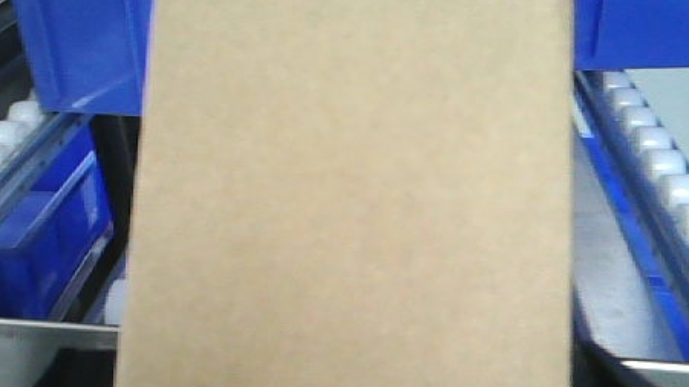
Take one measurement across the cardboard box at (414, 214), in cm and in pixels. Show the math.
True span ≈ 4.8 cm
Endpoints: (132, 213), (570, 215)
Span in pixels = √((570 - 132)² + (215 - 213)²) = 438 px
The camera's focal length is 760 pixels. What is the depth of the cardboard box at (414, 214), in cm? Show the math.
Depth = focal length · true span / span in pixels = 760 · 4.8 / 438 = 8.3 cm
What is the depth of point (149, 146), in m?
0.085
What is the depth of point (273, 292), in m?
0.082
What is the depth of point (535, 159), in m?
0.083
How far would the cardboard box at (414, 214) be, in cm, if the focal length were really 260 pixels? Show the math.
Depth = focal length · true span / span in pixels = 260 · 4.8 / 438 = 2.8 cm
